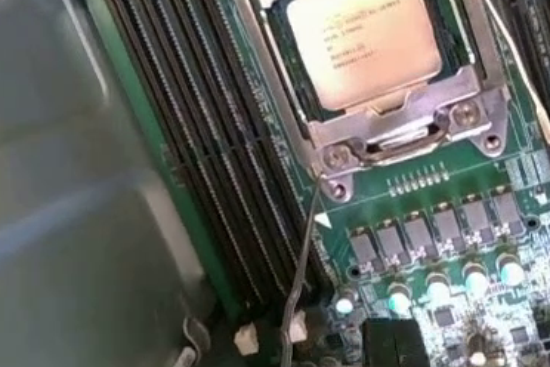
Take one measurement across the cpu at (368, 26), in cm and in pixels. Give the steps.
Actual size ≈ 4.4 cm
Edge pixels: (299, 54), (425, 4)
Size in pixels = √((425 - 299)² + (54 - 4)²) = 136 px
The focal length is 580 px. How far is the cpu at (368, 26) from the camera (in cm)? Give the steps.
Distance from the camera = focal length · actual size / size in pixels = 580 · 4.4 / 136 = 18.8 cm
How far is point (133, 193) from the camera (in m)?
0.211
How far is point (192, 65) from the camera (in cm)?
20.9
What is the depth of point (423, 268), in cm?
21.5
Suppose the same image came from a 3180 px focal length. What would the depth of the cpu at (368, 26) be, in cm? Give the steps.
Distance from the camera = focal length · actual size / size in pixels = 3180 · 4.4 / 136 = 102.9 cm
